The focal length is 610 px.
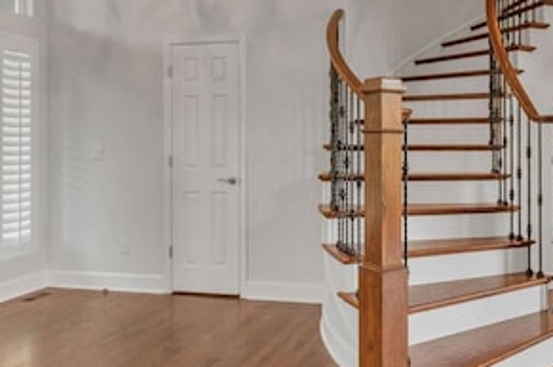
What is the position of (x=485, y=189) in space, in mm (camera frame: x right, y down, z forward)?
(1425, 40, 3982)

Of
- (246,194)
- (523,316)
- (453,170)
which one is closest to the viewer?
(523,316)

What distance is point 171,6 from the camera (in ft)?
17.0

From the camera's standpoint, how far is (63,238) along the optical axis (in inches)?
223

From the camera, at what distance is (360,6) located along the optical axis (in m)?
4.87

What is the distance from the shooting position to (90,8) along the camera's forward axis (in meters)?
5.45

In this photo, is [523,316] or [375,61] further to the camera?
[375,61]

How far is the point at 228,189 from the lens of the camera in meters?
5.06

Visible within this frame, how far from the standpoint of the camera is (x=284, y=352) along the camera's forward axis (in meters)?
3.70

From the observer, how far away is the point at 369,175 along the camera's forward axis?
8.63 ft

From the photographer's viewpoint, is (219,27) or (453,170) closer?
(453,170)

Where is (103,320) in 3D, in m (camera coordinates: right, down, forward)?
(-1.18, 0.95, 4.58)

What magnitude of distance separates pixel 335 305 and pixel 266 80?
205cm

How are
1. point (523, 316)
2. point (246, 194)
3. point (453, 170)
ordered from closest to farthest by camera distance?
point (523, 316) → point (453, 170) → point (246, 194)

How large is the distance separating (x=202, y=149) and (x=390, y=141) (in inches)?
109

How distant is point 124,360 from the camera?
3.72m

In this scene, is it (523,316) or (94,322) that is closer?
(523,316)

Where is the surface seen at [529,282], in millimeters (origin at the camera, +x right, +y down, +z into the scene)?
(1459, 571, 3372)

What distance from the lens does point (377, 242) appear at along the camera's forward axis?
104 inches

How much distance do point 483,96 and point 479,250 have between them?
1322 mm

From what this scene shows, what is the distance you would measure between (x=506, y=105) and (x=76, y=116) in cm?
363

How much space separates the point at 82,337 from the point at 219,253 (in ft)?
4.17

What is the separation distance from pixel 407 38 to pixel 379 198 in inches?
125
